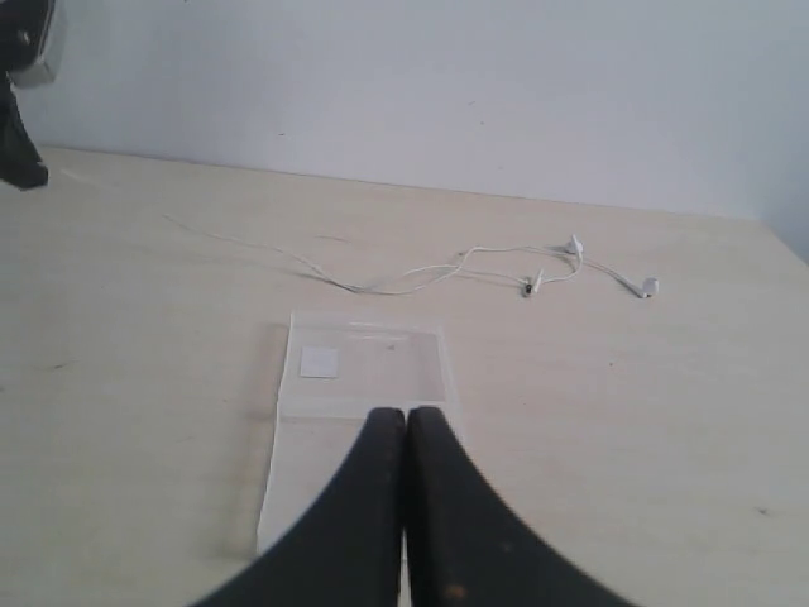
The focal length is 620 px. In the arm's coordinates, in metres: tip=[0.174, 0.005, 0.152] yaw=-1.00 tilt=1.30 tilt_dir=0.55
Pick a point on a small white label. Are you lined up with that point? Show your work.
Small white label: pixel (319, 361)
Spot straight below the gripper: below the image
Gap right in the image ≈ -0.038 m
Gap up in the image ≈ 0.238 m
Image right, in the arm's axes = (cos(yaw), sin(yaw)) = (cos(-1.00), sin(-1.00)) = (0.540, -0.841)
Image up, in the arm's axes = (-sin(yaw), cos(yaw)) = (0.841, 0.540)
Move = gap right × image right + gap up × image up = -0.038 × (0.540, -0.841) + 0.238 × (0.841, 0.540) = (0.180, 0.160) m
Goal = tip + move = (0.174, 0.005) + (0.180, 0.160) = (0.354, 0.165) m
Distance to move = √(0.180² + 0.160²) = 0.241 m
Lined up (within 0.02 m)? 0.241 ≥ 0.02, so no
